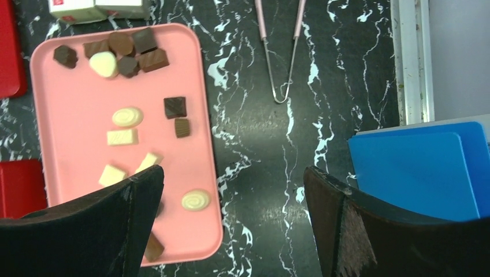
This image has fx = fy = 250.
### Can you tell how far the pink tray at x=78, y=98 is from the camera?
About 331 mm from the camera.

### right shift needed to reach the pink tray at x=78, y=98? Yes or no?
No.

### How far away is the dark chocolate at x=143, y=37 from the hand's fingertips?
The fingertips are 252 mm from the dark chocolate at x=143, y=37.

